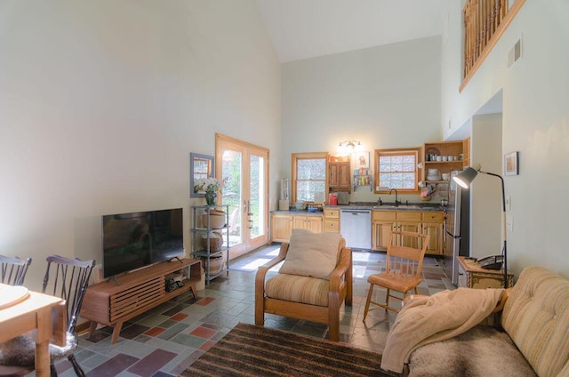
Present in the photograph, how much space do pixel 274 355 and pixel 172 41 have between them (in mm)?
3929

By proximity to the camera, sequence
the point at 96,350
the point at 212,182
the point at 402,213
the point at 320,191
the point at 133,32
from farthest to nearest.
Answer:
1. the point at 320,191
2. the point at 402,213
3. the point at 212,182
4. the point at 133,32
5. the point at 96,350

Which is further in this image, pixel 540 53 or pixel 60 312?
pixel 540 53

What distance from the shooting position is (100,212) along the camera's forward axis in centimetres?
295

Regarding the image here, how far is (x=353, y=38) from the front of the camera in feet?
21.4

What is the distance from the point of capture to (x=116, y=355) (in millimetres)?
2393

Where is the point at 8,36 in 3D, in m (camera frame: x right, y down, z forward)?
(-2.16, -1.19, 2.26)

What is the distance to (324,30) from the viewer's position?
21.1 feet

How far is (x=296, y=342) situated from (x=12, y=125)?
2948 mm

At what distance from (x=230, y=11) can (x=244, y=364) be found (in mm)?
5445

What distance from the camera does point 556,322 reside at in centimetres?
145

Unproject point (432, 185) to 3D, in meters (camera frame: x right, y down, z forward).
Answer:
(3.19, -0.07, 6.21)

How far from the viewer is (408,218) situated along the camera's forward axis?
18.9 feet

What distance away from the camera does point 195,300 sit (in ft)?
11.5

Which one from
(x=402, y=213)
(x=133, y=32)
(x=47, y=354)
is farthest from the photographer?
(x=402, y=213)

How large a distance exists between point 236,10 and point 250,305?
5.10m

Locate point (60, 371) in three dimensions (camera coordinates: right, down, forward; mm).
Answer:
(-1710, 1392, 2199)

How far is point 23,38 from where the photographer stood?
2.35 meters

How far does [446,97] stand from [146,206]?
5576 mm

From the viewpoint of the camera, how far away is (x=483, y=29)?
337 centimetres

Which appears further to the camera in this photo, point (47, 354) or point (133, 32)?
point (133, 32)

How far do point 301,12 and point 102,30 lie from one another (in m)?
4.42
